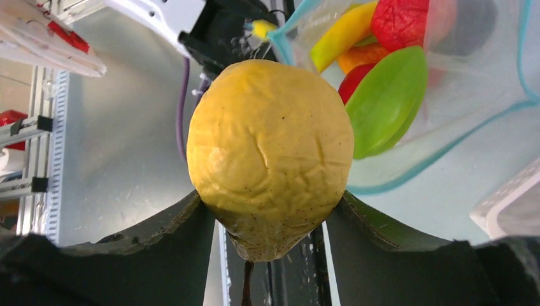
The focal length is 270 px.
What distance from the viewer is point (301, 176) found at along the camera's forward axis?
0.094m

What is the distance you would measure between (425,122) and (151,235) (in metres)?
0.323

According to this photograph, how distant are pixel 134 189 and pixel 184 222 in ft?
1.343

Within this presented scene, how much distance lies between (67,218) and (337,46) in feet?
1.752

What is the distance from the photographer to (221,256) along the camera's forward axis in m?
0.372

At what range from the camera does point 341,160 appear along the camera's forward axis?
3.96 inches

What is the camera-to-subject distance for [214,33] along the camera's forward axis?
0.862ft

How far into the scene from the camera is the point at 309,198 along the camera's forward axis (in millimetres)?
98

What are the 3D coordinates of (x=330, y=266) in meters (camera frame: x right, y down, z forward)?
(0.070, 0.134, 0.326)

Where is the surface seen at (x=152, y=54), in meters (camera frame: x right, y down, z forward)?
(-0.212, -0.177, 0.483)

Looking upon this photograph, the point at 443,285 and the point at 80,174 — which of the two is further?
the point at 80,174

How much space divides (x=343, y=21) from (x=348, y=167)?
226 millimetres

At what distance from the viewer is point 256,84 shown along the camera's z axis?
9.6 centimetres

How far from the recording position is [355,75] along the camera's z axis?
0.877ft

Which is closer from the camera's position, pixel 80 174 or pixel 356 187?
pixel 356 187

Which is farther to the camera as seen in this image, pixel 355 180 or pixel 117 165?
pixel 117 165

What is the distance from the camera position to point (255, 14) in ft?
0.860

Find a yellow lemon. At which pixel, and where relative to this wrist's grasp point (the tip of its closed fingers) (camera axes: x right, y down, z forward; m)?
(270, 149), offset (0.000, -0.019, -0.058)
